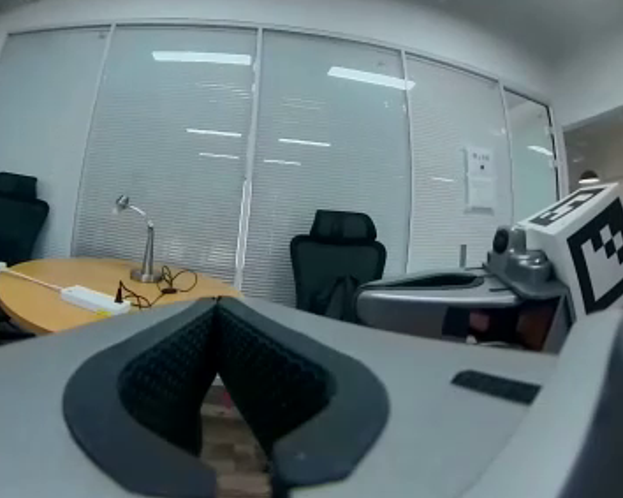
(1) Of the two, the lamp near (148, 250) and pixel (249, 155), which is closest to the camera?
Solution: The lamp near (148, 250)
(2) What's the distance to pixel (74, 27) from the camera position?
Solution: 95.1cm
(3) How far back from the lens is pixel (87, 292)?
Solution: 67.3cm
(4) distance from camera to pixel (34, 58)?
Solution: 89.0cm
(5) the depth at pixel (321, 62)?
Solution: 158.0cm
